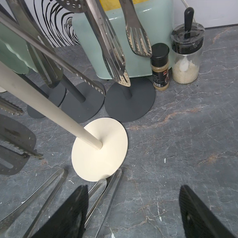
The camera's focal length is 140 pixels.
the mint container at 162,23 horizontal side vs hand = right
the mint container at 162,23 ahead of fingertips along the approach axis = 25.6 centimetres
